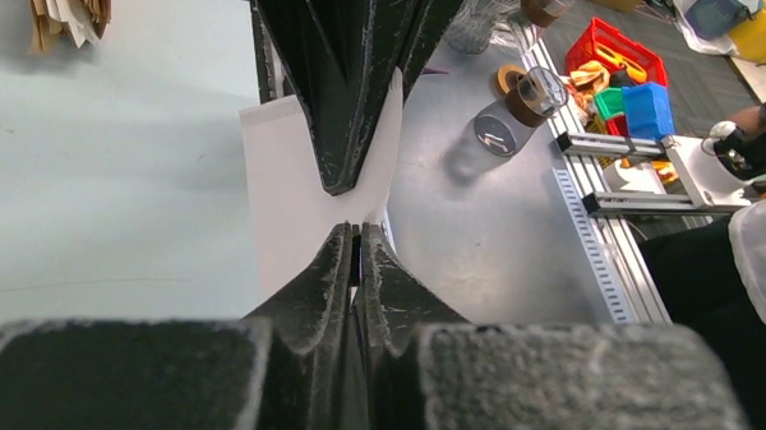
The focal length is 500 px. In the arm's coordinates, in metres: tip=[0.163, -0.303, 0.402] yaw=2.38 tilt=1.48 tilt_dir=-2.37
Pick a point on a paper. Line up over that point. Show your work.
Paper: pixel (296, 215)
Spot straight below the gripper: (198, 416)
Error right in the picture ~ -0.006 m (measured parallel to the ground, though from here the point appears right of the landing spot)
Error up in the picture ~ 0.028 m
Picture right, in the arm's axes = (cos(yaw), sin(yaw)) = (cos(2.38), sin(2.38)) = (-0.724, 0.690)
Picture up, in the arm's axes = (-sin(yaw), cos(yaw)) = (-0.690, -0.724)
Move = error right * picture right + error up * picture up = -0.006 * (-0.724, 0.690) + 0.028 * (-0.690, -0.724) = (-0.015, -0.024) m
Goal = tip + move = (0.163, -0.303) + (-0.015, -0.024) = (0.148, -0.327) m
Distance to move = sqrt((-0.015)**2 + (-0.024)**2) = 0.028 m
Already lined up (within 0.02 m)? 0.028 >= 0.02, so no
